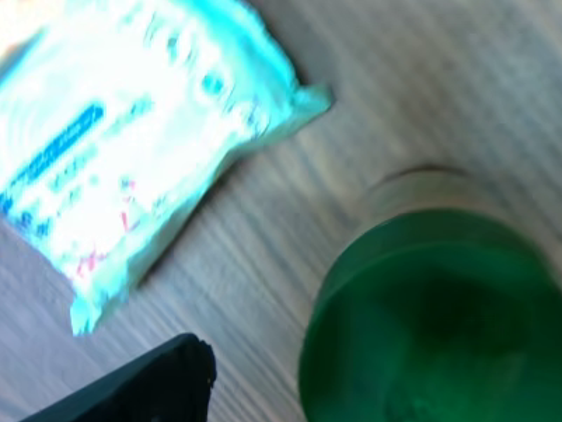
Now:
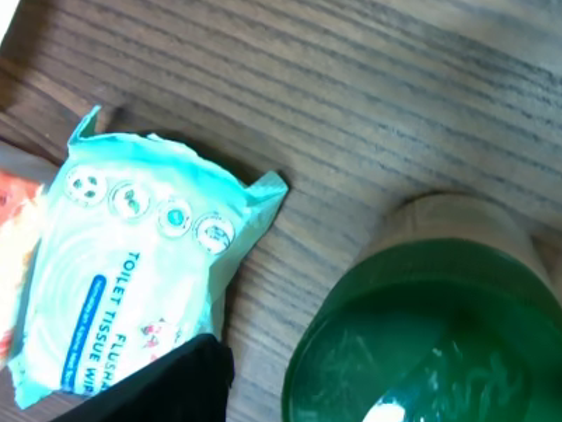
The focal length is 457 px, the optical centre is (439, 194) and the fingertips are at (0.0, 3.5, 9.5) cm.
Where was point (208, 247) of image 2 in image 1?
[234, 130]
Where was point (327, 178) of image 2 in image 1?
[369, 115]
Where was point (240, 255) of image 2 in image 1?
[252, 151]
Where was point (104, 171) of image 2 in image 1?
[155, 2]
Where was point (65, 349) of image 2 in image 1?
[19, 165]
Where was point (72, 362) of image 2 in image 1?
[21, 182]
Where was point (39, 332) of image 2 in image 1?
out of view
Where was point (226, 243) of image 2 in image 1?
[253, 134]
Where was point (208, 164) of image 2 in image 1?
[267, 47]
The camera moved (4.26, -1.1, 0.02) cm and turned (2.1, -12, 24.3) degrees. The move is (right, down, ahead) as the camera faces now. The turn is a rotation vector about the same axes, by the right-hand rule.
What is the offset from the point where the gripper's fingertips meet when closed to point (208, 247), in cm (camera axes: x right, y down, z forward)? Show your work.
In image 1: (234, 130)
Lens distortion: small
Without the rotation = (234, 130) rotated by (-2.1, 12, -24.3) degrees = (334, 215)
Parallax in x = 334 - 208 = 126 px
Pixels from centre = 334 - 439 = -105 px
Depth = (focal length × move right - pixels from centre × move ahead) / parallax = (457 × 4.26 - (-105) × 0.02) / 126 = (1946.82 - (-2.1)) / 126 = 1948.92 / 126 = 15.5 cm
Right of the camera = (x - centre x) × depth / focal length = (208 - 439) × 15.5 / 457 = -7.8 cm
Down from the camera = (y - centre y) × depth / focal length = (247 - 194) × 15.5 / 457 = 1.8 cm
Offset = (right, down, depth) - fingertips = (-7.8, 1.8, 15.5) - (0.0, 3.5, 9.5) = (-7.8, -1.7, 6.0) cm
Between the fingers? no
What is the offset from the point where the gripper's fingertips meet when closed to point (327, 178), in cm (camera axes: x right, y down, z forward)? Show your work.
In image 1: (369, 115)
Lens distortion: small
Without the rotation = (369, 115) rotated by (-2.1, 12, -24.3) degrees = (440, 148)
Parallax in x = 440 - 327 = 113 px
Pixels from centre = 440 - 439 = 1 px
Depth = (focal length × move right - pixels from centre × move ahead) / parallax = (457 × 4.26 - 1 × 0.02) / 113 = (1946.82 - 0.02) / 113 = 1946.8 / 113 = 17.2 cm
Right of the camera = (x - centre x) × depth / focal length = (327 - 439) × 17.2 / 457 = -4.2 cm
Down from the camera = (y - centre y) × depth / focal length = (178 - 194) × 17.2 / 457 = -0.6 cm
Offset = (right, down, depth) - fingertips = (-4.2, -0.6, 17.2) - (0.0, 3.5, 9.5) = (-4.2, -4.1, 7.7) cm
Between the fingers? no
